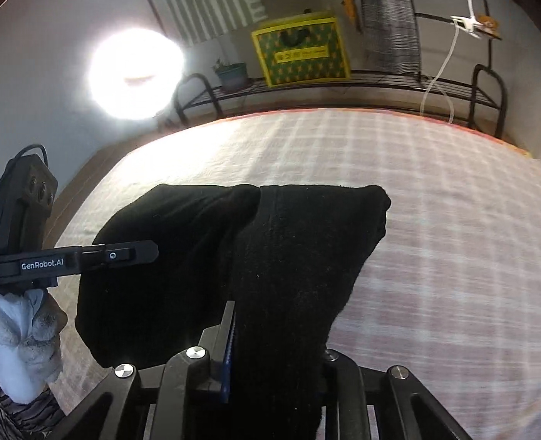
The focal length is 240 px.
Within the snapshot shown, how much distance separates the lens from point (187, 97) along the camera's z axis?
1.143 meters

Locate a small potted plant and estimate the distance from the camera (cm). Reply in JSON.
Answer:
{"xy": [233, 73], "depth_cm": 95.6}

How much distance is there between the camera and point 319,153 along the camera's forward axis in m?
0.329

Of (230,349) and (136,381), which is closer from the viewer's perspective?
(136,381)

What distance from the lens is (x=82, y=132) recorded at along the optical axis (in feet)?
6.121

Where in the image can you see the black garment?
[295,256]

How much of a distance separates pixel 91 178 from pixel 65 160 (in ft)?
2.211

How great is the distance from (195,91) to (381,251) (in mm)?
1316

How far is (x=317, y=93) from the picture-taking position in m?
1.165

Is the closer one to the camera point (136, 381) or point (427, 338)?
point (136, 381)

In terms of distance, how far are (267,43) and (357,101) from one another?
0.603 meters

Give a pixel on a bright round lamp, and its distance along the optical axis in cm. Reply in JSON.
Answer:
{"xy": [137, 75], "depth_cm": 57.0}

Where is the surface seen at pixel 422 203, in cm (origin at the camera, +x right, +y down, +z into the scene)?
(17.3, -2.3, 23.2)

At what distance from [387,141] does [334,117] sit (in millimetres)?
114

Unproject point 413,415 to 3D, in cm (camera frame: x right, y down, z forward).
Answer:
(4.3, 5.4, 4.1)

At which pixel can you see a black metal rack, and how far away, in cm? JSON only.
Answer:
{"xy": [353, 79], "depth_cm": 79.8}

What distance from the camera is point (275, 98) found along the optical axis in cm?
124.8

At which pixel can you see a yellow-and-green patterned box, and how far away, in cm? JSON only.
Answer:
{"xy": [301, 52], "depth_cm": 74.6}

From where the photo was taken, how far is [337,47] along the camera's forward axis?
69.3 cm

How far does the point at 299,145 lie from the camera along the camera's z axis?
352 mm

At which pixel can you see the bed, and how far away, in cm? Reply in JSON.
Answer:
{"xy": [449, 248], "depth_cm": 18.8}

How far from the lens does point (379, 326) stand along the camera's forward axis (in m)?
0.163

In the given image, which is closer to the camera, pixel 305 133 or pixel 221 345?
pixel 221 345
